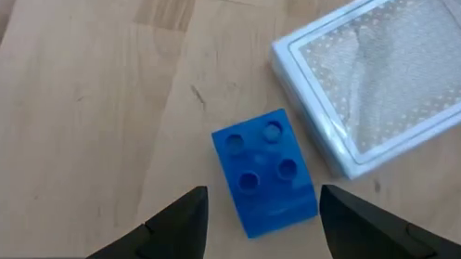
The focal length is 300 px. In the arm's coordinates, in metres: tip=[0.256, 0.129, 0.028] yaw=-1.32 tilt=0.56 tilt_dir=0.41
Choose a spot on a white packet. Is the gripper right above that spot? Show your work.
White packet: pixel (400, 70)
Spot straight below the gripper: (263, 197)
Error right in the image ≈ 0.058 m
Error up in the image ≈ 0.051 m
Image right, in the arm's axes = (cos(yaw), sin(yaw)) = (cos(-1.32), sin(-1.32)) = (0.248, -0.969)
Image up, in the arm's axes = (-sin(yaw), cos(yaw)) = (0.969, 0.248)
Move = error right × image right + error up × image up = 0.058 × (0.248, -0.969) + 0.051 × (0.969, 0.248) = (0.064, -0.044) m
New position = tip + move = (0.256, 0.129) + (0.064, -0.044) = (0.320, 0.085) m
Distance to move = √(0.064² + (-0.044)²) = 0.078 m
Lined up (within 0.02 m)? 0.078 ≥ 0.02, so no
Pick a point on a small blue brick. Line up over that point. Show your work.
Small blue brick: pixel (266, 171)
Spot straight below the gripper: (263, 197)
Error right in the image ≈ 0.002 m
Error up in the image ≈ 0.010 m
Image right, in the arm's axes = (cos(yaw), sin(yaw)) = (cos(-1.32), sin(-1.32)) = (0.248, -0.969)
Image up, in the arm's axes = (-sin(yaw), cos(yaw)) = (0.969, 0.248)
Move = error right × image right + error up × image up = 0.002 × (0.248, -0.969) + 0.010 × (0.969, 0.248) = (0.010, 0.001) m
New position = tip + move = (0.256, 0.129) + (0.010, 0.001) = (0.266, 0.130) m
Distance to move = √(0.010² + 0.001²) = 0.010 m
Lined up before moving (within 0.02 m)? 0.010 < 0.02, so yes
